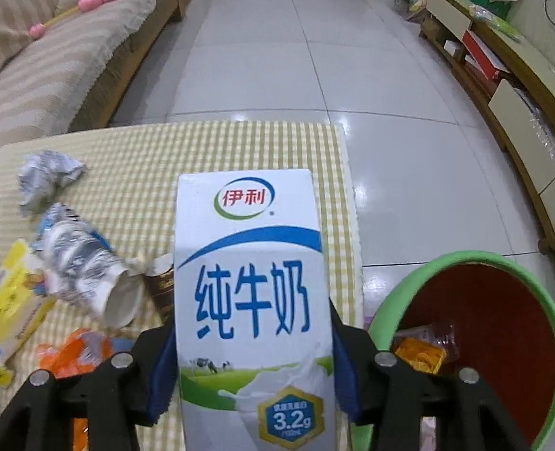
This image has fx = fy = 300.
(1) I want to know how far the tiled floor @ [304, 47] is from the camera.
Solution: The depth is 1.255 m.
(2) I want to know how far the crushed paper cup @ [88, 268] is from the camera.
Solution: The depth is 0.184 m.
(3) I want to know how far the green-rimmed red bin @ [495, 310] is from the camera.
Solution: The depth is 0.254 m.
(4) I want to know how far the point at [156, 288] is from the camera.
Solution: The depth is 0.209 m.
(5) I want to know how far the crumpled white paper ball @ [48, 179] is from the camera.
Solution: The depth is 0.244 m.
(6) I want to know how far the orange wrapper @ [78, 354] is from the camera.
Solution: The depth is 0.150 m.
